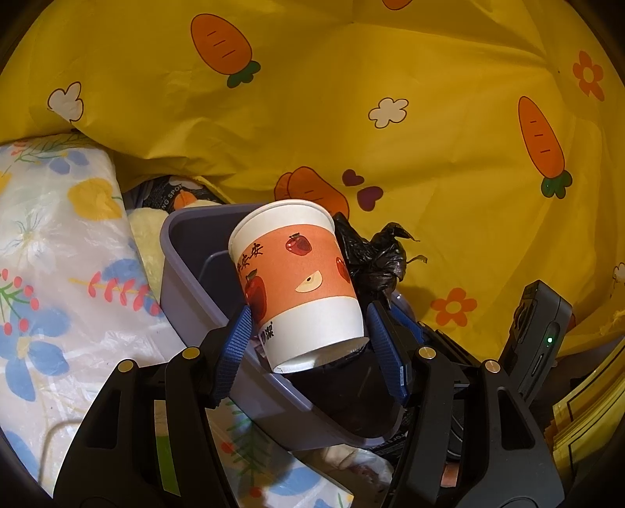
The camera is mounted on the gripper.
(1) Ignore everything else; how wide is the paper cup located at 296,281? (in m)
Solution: Around 0.052 m across.
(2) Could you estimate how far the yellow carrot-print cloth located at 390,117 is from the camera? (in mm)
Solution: Around 320 mm.
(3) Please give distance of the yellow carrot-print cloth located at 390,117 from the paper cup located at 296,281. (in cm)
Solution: Best guess: 34.0 cm.
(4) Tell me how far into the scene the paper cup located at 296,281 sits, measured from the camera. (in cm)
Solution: Its depth is about 10.1 cm.
